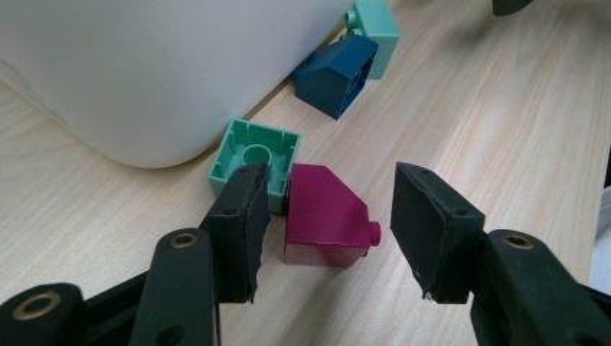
> How far does the camera sit from the surface at (512, 134)?
18.2 centimetres
> Need depth of the surface at (186, 90) from the camera.
10.5 centimetres
> The green block at (248, 154) is how far from the camera?
13.6 centimetres
> Would you say the surface at (65, 49) lies more than 3 centimetres from where the camera is? Write 1 for yes and 0 for no.
1
> Order the surface at (336, 208) and the surface at (46, 173) by distance to the camera: which is closest?
the surface at (336, 208)
> please estimate depth for the surface at (443, 166)
16.6 centimetres
> What distance is there between the surface at (46, 173) and the green block at (248, 154)?
9.3 centimetres
